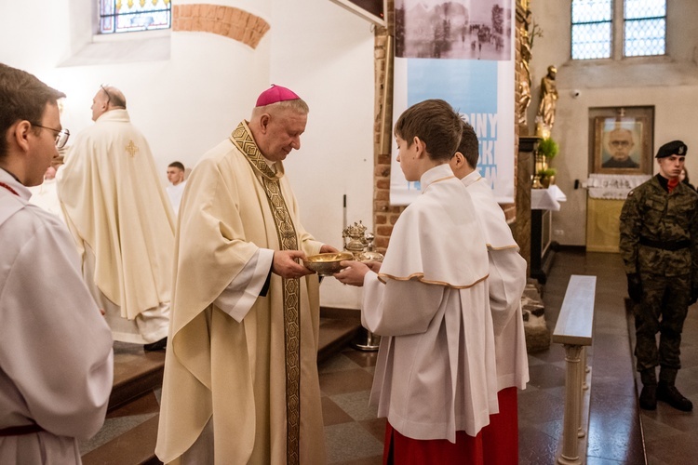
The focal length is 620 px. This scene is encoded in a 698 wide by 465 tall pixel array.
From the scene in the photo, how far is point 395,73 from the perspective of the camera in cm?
534

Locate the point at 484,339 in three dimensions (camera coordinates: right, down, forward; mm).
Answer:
(487, 386, 2221)

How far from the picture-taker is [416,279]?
202 cm

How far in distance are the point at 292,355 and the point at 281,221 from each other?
0.58 meters

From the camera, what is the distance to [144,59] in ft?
26.7

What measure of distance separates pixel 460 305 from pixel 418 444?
503mm

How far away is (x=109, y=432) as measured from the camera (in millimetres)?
3371

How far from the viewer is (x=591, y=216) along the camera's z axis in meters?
14.4

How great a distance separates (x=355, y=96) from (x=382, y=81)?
298mm

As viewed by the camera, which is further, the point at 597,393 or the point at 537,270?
the point at 537,270

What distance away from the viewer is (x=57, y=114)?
142cm

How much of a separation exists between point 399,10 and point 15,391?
4.69 metres

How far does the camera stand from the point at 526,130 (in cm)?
859

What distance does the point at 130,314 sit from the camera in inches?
171

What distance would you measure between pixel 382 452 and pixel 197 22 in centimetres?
554

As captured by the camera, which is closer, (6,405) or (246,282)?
(6,405)

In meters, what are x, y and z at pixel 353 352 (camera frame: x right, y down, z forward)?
(0.04, 1.07, 5.47)

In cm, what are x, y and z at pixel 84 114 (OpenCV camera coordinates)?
(-368, -164, 858)

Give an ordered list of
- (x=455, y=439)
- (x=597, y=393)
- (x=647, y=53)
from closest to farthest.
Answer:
(x=455, y=439), (x=597, y=393), (x=647, y=53)

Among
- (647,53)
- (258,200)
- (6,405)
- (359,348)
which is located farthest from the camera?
(647,53)

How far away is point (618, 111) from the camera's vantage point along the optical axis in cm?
1423

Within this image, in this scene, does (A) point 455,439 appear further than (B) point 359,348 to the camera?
No

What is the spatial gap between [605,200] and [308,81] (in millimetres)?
10685
